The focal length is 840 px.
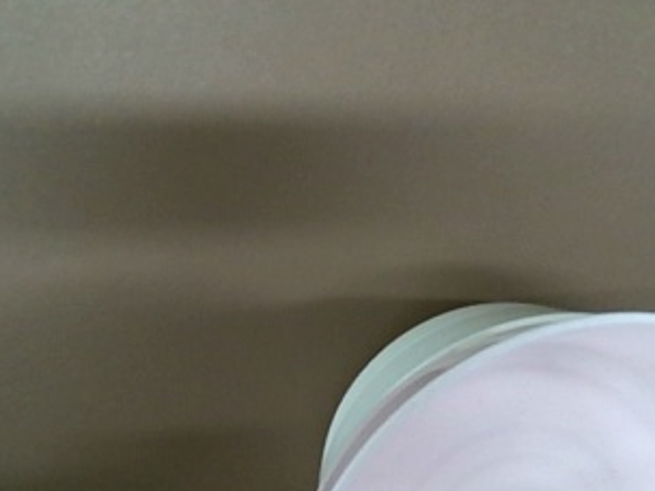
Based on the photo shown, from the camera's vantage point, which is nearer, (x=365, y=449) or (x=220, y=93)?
(x=365, y=449)

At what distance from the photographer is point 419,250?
23.3 cm

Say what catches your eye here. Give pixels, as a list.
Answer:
- white bowl (408, 367)

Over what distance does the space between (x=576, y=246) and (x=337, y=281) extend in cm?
7.1

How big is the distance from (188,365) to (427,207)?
7.8 centimetres

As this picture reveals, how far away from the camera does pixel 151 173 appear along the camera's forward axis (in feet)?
0.705

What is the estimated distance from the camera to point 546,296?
0.796ft

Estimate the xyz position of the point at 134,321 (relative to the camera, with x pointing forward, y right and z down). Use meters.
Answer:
(0.223, -0.051, 0.021)

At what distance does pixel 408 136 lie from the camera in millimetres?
225

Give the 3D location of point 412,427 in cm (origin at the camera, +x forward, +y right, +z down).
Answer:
(20.3, 2.1, 4.5)

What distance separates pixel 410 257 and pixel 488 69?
5.4 centimetres

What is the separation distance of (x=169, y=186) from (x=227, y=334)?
43 millimetres

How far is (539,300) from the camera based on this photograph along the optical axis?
0.242 meters

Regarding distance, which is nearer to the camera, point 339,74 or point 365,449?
point 365,449

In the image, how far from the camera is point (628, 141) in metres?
0.236

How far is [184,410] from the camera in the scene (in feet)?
0.758

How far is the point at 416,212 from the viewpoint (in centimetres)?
23.0
